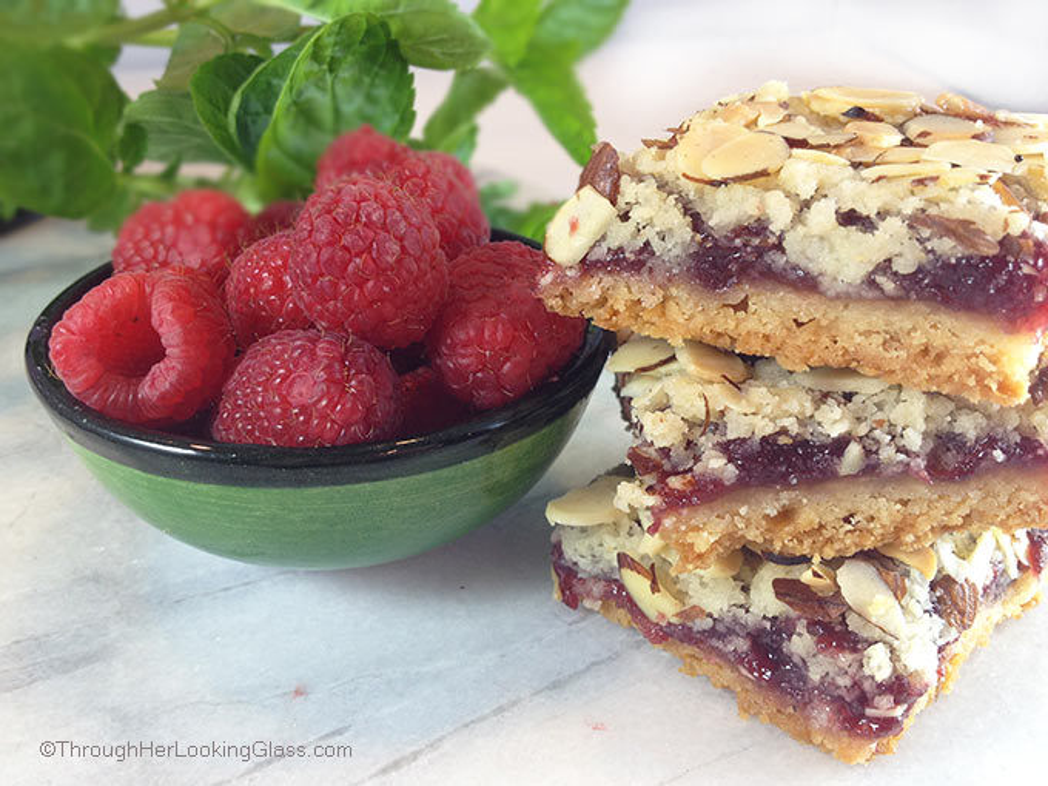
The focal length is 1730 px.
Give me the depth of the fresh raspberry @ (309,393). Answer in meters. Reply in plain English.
By my estimate, the fresh raspberry @ (309,393) is 0.221 meters from the camera.
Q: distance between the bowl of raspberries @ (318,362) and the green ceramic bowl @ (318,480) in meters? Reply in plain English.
The Euclidean distance from the bowl of raspberries @ (318,362) to the green ceramic bowl @ (318,480) measures 0.015 meters.
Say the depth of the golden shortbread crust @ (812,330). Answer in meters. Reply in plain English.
The golden shortbread crust @ (812,330) has a depth from the camera of 0.218 meters.
